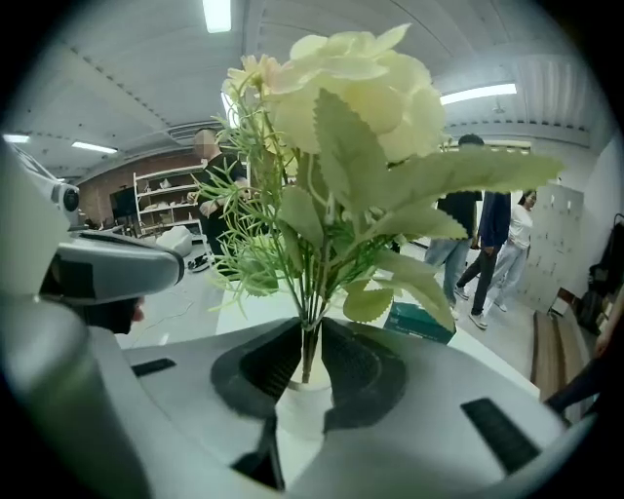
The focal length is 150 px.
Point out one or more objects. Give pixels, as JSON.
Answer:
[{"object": "white vase", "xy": [313, 382]}]

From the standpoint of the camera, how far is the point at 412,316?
0.26m

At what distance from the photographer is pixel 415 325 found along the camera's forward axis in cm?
25.5

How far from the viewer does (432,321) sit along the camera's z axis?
24.0cm

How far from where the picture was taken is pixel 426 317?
0.830 ft

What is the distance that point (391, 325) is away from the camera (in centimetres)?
28.6
